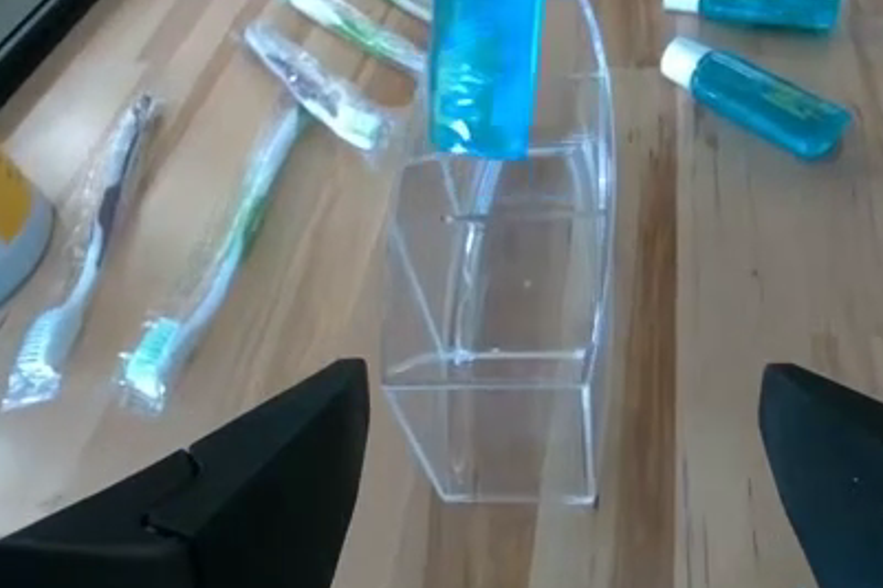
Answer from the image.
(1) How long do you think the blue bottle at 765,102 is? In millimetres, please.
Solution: Roughly 95 millimetres at its longest.
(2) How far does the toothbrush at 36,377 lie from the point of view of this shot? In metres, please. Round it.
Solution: 0.30 metres, roughly.
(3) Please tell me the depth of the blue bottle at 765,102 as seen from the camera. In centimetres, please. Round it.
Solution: Close to 32 centimetres.
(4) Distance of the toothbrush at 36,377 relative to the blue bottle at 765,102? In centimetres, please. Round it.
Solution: About 34 centimetres, straight-line.
